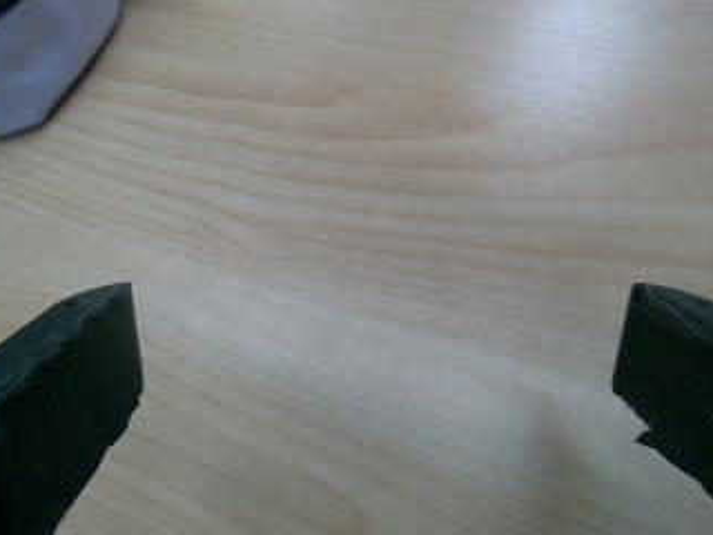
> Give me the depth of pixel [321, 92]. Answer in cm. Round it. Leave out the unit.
18
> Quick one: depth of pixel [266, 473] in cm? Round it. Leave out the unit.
11
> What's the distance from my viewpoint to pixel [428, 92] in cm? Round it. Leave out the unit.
17
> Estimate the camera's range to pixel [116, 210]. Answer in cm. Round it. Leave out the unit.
16
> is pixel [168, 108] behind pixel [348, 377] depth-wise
yes
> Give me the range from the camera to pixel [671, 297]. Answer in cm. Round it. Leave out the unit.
8
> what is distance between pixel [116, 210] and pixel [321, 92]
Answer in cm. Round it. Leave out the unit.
8
